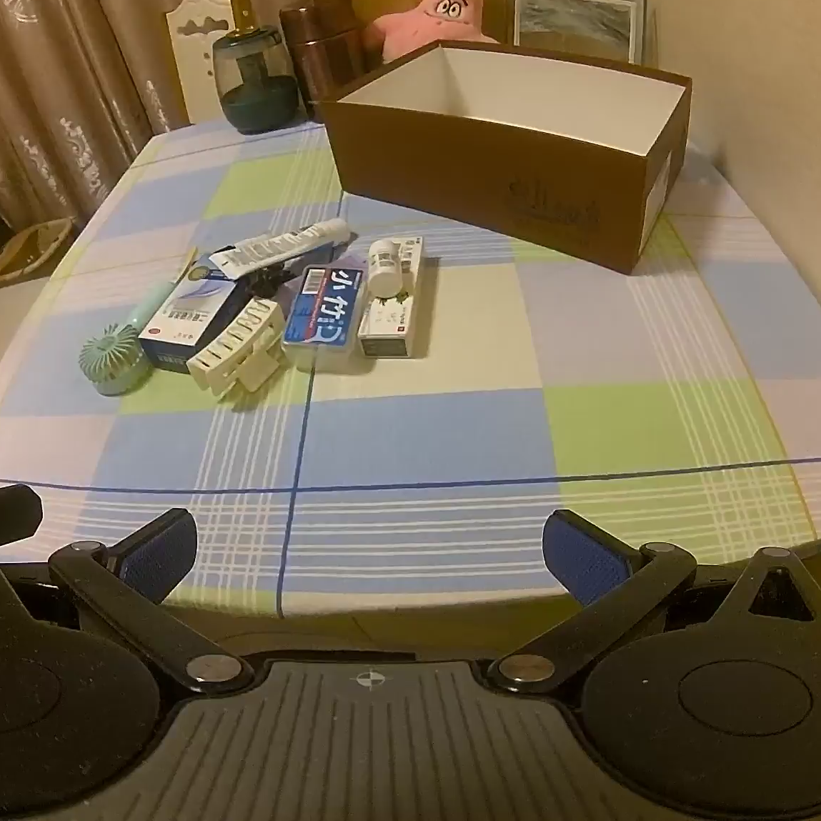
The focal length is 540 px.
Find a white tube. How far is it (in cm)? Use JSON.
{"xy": [286, 248], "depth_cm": 48.3}
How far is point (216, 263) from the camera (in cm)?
45.7
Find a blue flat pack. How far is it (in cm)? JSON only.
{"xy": [325, 314], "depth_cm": 40.3}
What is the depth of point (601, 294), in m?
0.415
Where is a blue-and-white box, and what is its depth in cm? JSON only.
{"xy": [186, 321], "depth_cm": 42.7}
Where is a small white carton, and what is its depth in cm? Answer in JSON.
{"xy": [389, 321], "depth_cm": 40.1}
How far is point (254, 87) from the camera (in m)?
0.707
